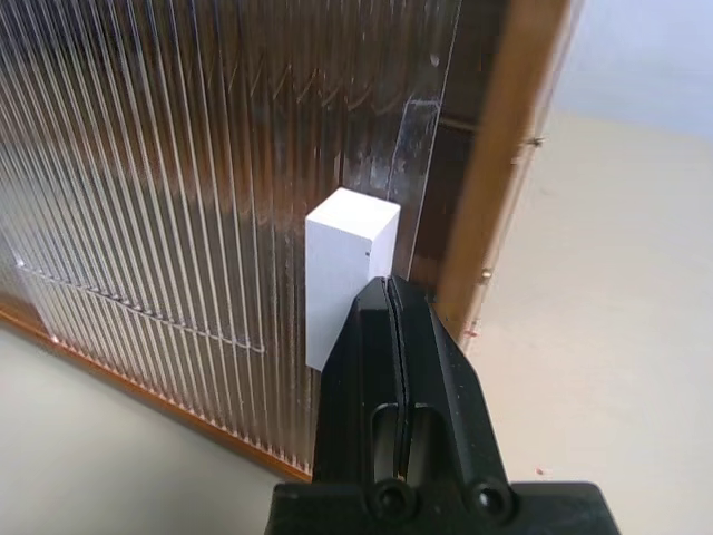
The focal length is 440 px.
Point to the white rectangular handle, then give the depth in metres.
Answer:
(348,274), 0.098 metres

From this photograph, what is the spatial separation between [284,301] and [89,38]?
3.36 inches

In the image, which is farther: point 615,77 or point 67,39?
point 615,77

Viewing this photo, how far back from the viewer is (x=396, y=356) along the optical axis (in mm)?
76

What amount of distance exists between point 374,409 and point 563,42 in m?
0.07

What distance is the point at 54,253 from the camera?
0.604ft

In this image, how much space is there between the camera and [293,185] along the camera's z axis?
111 mm

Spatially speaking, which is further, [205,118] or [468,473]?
[205,118]

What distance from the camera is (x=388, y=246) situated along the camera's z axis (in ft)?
0.34

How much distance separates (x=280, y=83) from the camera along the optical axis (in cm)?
9.9

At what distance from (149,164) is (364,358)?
0.300 feet

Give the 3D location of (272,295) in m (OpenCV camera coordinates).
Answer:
(-0.024, 0.009, 0.133)

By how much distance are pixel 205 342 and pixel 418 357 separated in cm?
10.9

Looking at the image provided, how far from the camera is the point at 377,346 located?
78 millimetres

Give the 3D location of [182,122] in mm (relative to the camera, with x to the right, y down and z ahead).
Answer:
(-44, -38, 115)

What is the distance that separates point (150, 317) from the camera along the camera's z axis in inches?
6.60

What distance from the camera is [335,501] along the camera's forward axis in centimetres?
5.8
